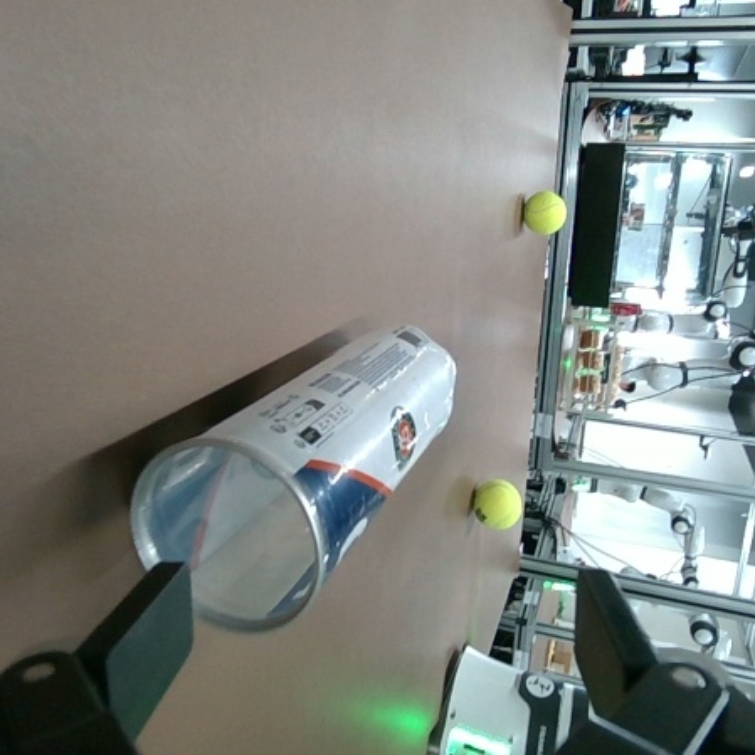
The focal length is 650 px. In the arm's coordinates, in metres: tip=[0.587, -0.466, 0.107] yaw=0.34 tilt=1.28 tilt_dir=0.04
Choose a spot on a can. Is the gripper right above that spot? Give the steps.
Can: at (254, 540)
Where the gripper would land: (40, 530)
Gap right in the picture ~ 0.069 m
Gap up in the picture ~ -0.048 m
Picture right, in the arm's axes = (cos(yaw), sin(yaw)) = (cos(0.34), sin(0.34)) = (0.943, 0.333)
Picture up, in the arm's axes = (-sin(yaw), cos(yaw)) = (-0.333, 0.943)
Move = gap right * picture right + gap up * picture up = 0.069 * (0.943, 0.333) + (-0.048) * (-0.333, 0.943) = (0.081, -0.022) m
Goal = tip + move = (0.587, -0.466) + (0.081, -0.022) = (0.668, -0.488) m
Length of the move = sqrt(0.081**2 + (-0.022)**2) = 0.084 m
Lined up (within 0.02 m)? 0.084 >= 0.02, so no
